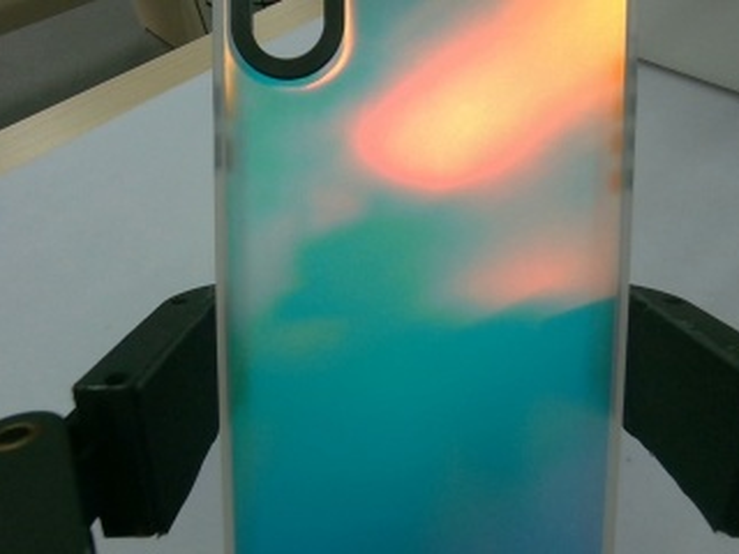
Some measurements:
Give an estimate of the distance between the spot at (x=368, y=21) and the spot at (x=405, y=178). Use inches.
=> Approximately 0.9in
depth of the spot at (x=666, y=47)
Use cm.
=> Approximately 29.6cm
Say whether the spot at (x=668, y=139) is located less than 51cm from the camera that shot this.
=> Yes
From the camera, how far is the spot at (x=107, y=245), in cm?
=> Approximately 26.2cm
